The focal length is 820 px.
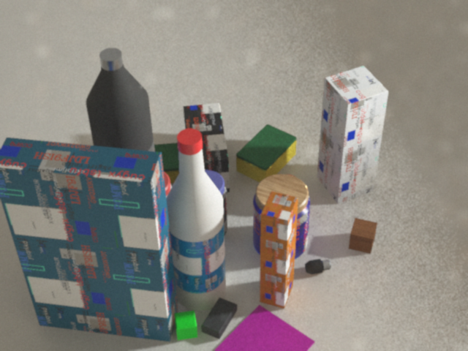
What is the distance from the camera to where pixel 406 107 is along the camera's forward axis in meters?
1.49

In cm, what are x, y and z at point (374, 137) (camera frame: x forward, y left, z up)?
(125.4, -21.3, 5.8)

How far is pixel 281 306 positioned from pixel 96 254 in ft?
0.97

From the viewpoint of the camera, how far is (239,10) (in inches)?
67.98

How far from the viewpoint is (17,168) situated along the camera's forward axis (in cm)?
94.4

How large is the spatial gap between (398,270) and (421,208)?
0.445 ft

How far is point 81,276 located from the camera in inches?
42.05

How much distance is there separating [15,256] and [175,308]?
278 mm

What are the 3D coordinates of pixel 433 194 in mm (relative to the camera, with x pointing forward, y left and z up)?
(1337, -325, -31)

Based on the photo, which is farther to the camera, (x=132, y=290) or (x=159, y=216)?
(x=132, y=290)

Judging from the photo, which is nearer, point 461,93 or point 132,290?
point 132,290

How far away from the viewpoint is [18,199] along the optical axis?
38.57 inches

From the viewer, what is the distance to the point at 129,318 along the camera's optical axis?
44.02 inches

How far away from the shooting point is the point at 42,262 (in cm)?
105.9

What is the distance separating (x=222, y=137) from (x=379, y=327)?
1.293ft

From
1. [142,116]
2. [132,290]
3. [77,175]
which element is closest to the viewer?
[77,175]

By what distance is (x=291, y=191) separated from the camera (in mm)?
1188

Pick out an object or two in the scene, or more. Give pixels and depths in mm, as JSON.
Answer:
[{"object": "cube", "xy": [186, 325], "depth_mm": 1129}]
